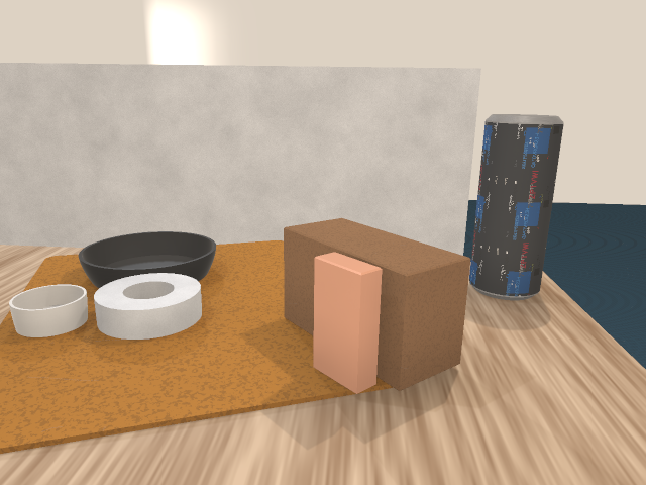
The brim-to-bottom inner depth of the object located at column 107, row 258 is 0.019 m.
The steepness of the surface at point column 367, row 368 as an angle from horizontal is 90 degrees.
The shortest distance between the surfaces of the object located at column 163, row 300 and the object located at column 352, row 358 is 0.093 m.
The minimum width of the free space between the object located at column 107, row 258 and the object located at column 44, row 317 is 0.027 m.
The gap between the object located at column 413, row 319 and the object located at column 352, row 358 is 0.005 m.
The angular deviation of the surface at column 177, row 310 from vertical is 0 degrees.
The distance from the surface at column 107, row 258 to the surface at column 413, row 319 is 0.294 m.
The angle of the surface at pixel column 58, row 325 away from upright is 5 degrees.
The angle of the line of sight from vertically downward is 74 degrees.
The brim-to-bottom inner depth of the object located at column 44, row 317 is 0.014 m.
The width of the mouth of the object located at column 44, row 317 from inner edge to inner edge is 0.040 m.
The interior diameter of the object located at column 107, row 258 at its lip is 0.101 m.
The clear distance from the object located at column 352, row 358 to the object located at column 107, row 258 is 0.148 m.
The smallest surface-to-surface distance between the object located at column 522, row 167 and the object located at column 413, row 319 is 0.101 m.
